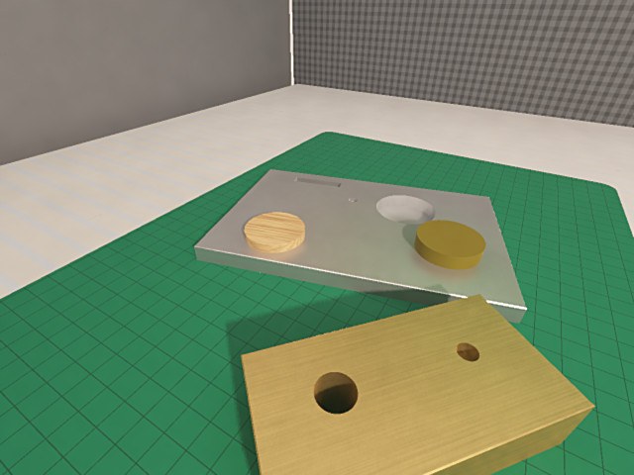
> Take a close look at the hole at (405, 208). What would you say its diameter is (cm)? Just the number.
4.9
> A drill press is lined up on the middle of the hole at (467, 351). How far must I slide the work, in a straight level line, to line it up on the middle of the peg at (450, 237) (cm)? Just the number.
10.1
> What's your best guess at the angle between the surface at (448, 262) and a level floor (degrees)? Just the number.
89
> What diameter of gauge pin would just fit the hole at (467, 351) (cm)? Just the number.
0.9
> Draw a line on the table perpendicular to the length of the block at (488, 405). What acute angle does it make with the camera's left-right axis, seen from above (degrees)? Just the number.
71
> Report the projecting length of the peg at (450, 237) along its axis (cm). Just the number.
1.0
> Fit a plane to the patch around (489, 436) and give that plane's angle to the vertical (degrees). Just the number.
90
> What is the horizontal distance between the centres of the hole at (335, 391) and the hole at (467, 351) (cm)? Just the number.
6.0
